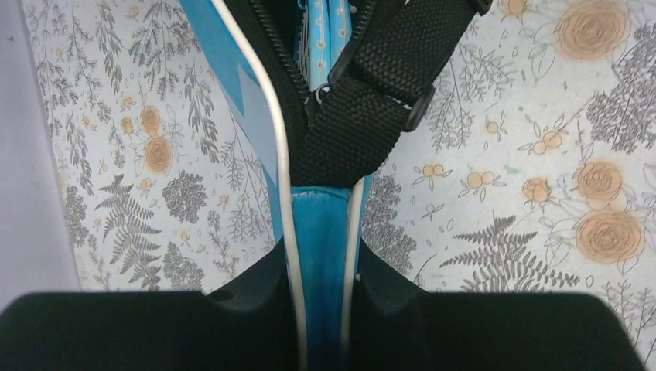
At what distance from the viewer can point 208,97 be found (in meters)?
0.346

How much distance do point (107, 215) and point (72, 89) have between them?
165 millimetres

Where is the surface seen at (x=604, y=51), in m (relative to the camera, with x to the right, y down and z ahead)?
(0.191, -0.096, 0.229)

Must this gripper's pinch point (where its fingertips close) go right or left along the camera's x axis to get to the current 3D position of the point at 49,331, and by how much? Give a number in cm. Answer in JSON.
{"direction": "left", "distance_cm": 2.5}

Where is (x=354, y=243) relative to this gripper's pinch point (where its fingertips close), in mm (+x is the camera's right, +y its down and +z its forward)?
(9, -4, -60)

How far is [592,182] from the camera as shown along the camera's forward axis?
239 mm

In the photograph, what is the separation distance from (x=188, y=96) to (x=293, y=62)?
0.312 metres

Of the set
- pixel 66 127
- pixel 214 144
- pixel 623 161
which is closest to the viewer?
pixel 623 161

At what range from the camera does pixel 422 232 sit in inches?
11.18

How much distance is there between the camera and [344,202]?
0.087 m

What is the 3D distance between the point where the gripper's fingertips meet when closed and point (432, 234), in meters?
0.161

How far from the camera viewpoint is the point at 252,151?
334mm

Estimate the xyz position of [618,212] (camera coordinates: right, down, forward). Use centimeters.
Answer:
(20.6, 1.7, 23.5)

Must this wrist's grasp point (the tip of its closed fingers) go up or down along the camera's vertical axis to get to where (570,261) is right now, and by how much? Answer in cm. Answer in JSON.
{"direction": "down", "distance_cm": 3.6}

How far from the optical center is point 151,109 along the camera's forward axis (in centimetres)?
37.4

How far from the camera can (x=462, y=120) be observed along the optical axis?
0.264 meters

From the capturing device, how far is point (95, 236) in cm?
42.8

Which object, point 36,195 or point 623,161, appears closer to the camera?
point 623,161

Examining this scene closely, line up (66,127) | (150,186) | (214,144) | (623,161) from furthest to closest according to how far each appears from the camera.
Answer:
(66,127) → (150,186) → (214,144) → (623,161)

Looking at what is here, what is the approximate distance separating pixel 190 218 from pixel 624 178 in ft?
1.281

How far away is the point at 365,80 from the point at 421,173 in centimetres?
21.0

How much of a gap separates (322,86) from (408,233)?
0.225 metres

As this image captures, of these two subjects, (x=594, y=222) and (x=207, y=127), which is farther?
(x=207, y=127)

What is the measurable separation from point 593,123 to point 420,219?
0.142 metres

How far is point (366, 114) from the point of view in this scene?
0.082 metres

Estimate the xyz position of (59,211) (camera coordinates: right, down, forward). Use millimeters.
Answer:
(-370, 31, 450)

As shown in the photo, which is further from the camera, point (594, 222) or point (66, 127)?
point (66, 127)
